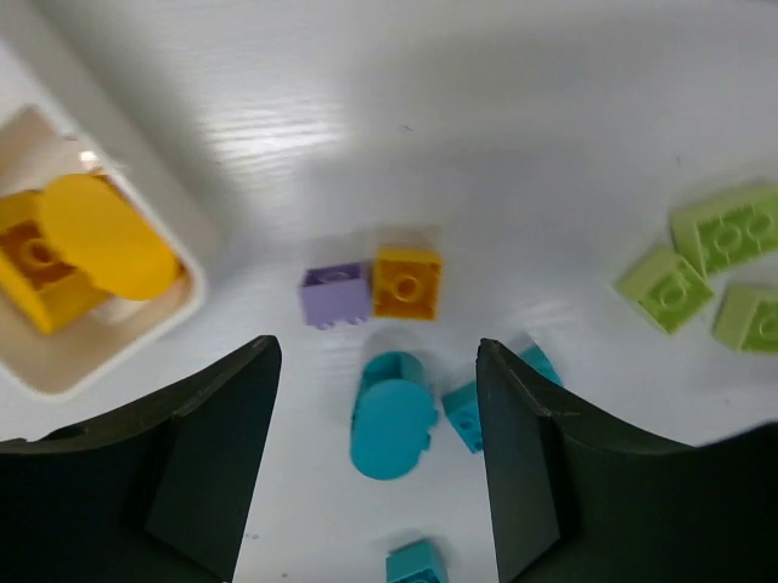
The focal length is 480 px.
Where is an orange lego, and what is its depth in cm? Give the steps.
Position in the image: (406, 276)
Edges: (404, 319), (409, 250)
Span in pixels = sqrt((409 - 404)**2 + (319 - 250)**2) = 69 px
True span ~ 3.4 cm
Distance from the camera = focal length * true span / span in pixels = 480 * 3.4 / 69 = 23.7 cm
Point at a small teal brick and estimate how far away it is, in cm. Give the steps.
Position in the image: (415, 564)
Edges: (385, 561), (443, 561)
Span in pixels = 443 - 385 = 58 px
True span ~ 3.7 cm
Distance from the camera = focal length * true span / span in pixels = 480 * 3.7 / 58 = 30.6 cm
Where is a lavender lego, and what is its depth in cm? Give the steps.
Position in the image: (333, 292)
Edges: (301, 301), (370, 291)
Span in pixels = sqrt((370 - 301)**2 + (301 - 291)**2) = 70 px
True span ~ 3.2 cm
Distance from the camera = focal length * true span / span in pixels = 480 * 3.2 / 70 = 21.9 cm
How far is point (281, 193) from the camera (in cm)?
23.5
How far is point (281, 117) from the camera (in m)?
0.223
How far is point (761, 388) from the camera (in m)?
0.286
